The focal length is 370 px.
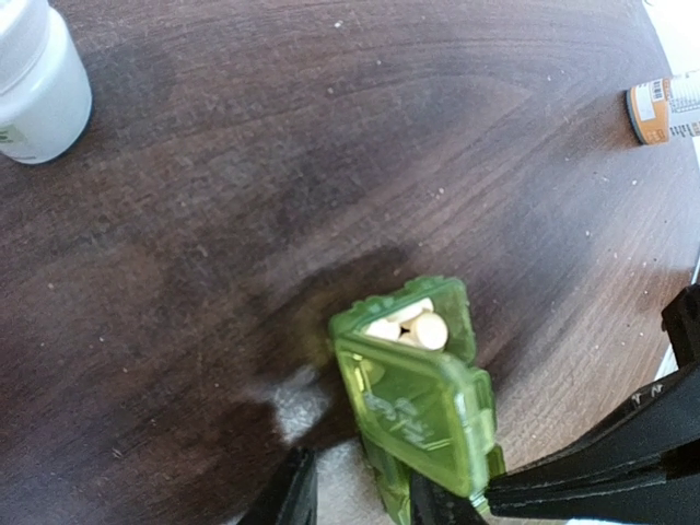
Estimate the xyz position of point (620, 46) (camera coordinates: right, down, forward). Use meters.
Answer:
(0.246, -0.213, 0.241)

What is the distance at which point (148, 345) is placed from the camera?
0.277 feet

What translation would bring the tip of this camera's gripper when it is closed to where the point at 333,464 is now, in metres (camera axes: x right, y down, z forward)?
(-0.010, 0.009, 0.016)

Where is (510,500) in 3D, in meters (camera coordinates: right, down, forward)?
(0.046, 0.069, 0.091)

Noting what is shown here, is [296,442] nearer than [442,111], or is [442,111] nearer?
[296,442]

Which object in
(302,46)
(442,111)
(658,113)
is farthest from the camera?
(658,113)

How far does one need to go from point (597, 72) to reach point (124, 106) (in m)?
0.289

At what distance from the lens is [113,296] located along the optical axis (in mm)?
80

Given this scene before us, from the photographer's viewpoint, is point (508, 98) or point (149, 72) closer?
point (149, 72)

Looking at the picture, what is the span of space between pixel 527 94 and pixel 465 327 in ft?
0.425

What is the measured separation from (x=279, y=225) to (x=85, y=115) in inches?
2.50

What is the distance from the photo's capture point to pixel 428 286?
0.104 m

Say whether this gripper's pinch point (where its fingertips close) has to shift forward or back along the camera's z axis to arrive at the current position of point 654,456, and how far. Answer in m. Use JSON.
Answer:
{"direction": "back", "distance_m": 0.025}

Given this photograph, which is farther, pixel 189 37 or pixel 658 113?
pixel 658 113

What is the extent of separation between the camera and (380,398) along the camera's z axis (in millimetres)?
86

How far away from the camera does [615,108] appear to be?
0.703 feet

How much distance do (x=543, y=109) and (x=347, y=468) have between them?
188 millimetres

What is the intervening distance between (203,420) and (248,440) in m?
0.015

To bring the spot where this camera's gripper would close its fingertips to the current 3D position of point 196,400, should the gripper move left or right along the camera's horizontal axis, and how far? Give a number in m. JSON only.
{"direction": "left", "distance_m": 0.046}

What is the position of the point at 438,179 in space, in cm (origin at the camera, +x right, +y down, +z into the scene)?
(2.8, -3.4, 12.8)

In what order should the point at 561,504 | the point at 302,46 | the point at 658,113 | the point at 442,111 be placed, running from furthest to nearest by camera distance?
the point at 658,113
the point at 442,111
the point at 302,46
the point at 561,504

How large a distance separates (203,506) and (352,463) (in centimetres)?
5.1

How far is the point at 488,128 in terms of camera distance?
142 mm

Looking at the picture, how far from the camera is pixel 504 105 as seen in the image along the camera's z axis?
0.148 m

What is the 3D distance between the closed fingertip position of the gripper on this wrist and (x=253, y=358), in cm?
4.3

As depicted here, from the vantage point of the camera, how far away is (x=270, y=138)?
0.327 ft

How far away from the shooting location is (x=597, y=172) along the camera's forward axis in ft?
0.626
